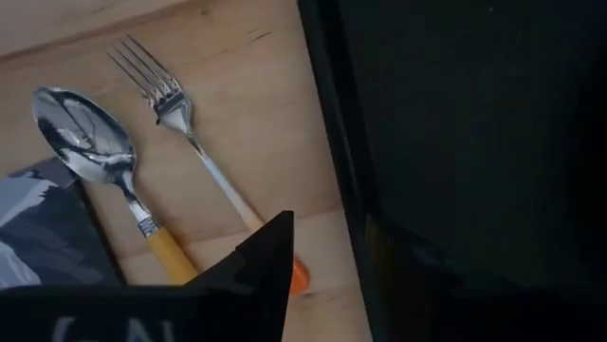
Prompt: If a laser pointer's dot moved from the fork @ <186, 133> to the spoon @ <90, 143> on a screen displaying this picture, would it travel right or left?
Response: left

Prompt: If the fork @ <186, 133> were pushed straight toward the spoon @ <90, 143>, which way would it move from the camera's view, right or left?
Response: left

